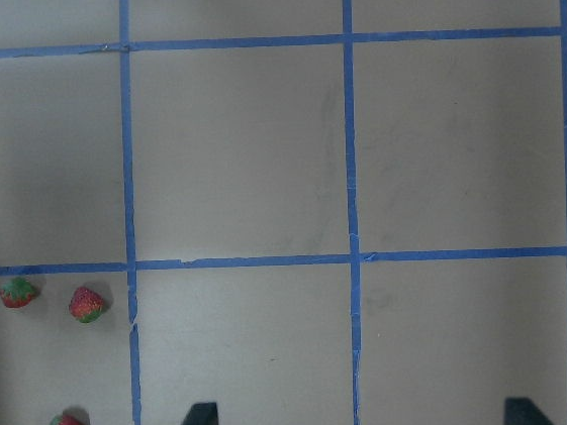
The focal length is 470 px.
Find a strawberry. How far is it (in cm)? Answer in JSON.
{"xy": [16, 292], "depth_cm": 48.5}
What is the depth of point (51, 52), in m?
0.505
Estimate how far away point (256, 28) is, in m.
0.504
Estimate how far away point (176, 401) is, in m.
0.514
